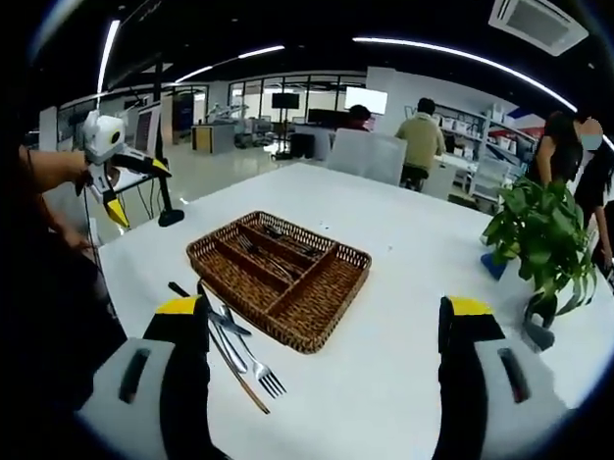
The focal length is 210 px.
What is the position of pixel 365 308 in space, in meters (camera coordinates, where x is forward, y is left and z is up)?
(0.382, -0.113, -0.158)

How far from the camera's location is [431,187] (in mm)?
2420

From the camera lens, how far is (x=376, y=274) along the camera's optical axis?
46.7cm

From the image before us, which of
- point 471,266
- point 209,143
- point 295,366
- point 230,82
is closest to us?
point 295,366

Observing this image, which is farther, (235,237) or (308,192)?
(308,192)

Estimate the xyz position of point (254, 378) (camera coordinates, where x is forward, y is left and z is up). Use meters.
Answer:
(0.252, 0.083, -0.229)

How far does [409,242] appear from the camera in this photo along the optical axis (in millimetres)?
582

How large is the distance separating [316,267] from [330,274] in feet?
0.169

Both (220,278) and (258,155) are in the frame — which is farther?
(258,155)

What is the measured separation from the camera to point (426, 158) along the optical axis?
1848 millimetres

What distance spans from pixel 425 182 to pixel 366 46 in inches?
130.38

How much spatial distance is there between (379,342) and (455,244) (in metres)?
0.478

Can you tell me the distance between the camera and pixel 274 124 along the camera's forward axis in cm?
518.9

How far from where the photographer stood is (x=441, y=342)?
0.228 feet

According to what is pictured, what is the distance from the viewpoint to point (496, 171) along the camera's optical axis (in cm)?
153.8

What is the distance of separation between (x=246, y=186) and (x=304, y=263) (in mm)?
564

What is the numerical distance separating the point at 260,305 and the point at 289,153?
467.2 centimetres

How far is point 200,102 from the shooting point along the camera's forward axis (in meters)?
4.909

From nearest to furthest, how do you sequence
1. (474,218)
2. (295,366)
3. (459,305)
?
(459,305) < (295,366) < (474,218)

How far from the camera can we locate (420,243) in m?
0.578

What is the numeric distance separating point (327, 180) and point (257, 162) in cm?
360.5

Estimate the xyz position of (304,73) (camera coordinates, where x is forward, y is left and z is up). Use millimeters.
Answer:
(4528, 137, 4291)

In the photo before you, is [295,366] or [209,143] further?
[209,143]
